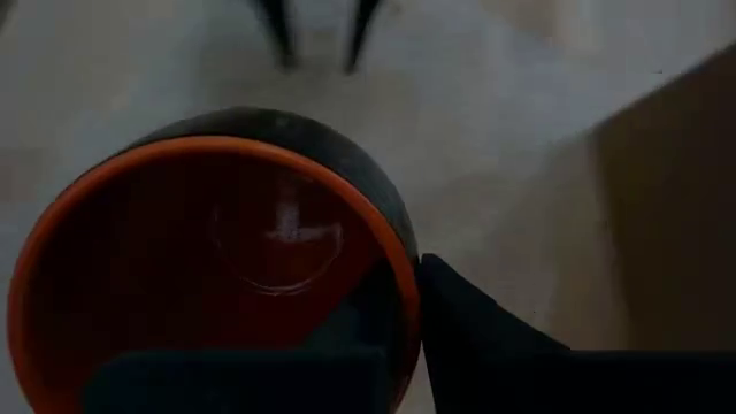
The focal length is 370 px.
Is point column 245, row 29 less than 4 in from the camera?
no
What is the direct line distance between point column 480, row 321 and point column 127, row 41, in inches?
11.1
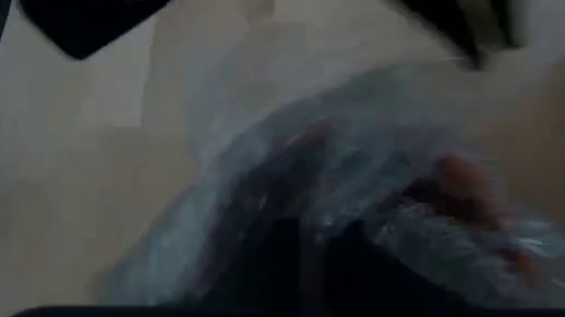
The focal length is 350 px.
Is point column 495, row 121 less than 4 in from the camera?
no
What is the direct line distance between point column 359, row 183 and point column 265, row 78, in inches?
6.1
